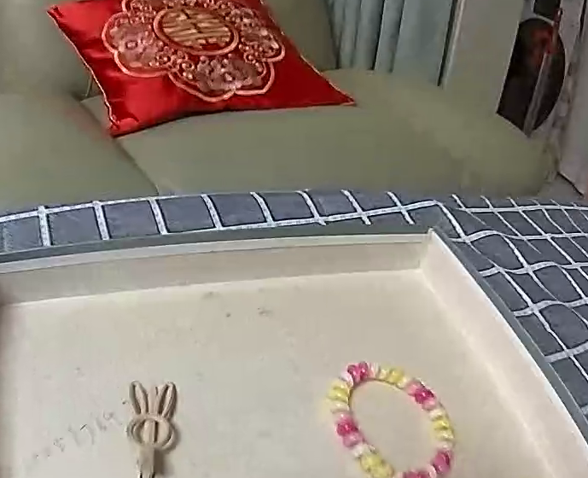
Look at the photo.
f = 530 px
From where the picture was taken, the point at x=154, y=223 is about 354 millimeters away.
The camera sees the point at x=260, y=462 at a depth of 210 millimeters.
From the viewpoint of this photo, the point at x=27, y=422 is 200 millimeters away.
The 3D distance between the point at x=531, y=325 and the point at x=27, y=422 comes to 322 millimeters.
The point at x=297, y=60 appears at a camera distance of 933 millimeters.
